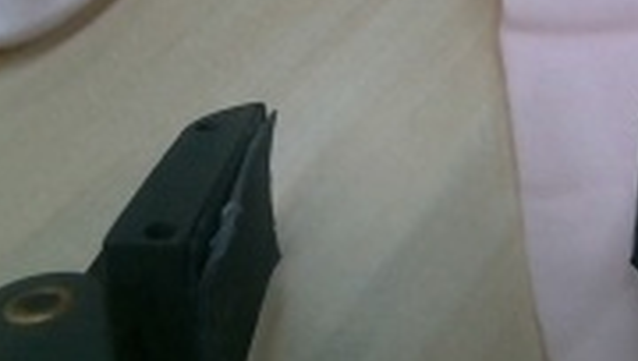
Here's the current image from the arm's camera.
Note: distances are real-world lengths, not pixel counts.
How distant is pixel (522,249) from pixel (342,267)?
2.9 cm
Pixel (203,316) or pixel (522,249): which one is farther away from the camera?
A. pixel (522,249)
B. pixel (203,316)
A
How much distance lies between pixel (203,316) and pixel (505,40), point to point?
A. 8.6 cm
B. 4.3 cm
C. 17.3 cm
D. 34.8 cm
A
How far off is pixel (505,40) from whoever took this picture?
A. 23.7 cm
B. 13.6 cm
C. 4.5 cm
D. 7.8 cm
B
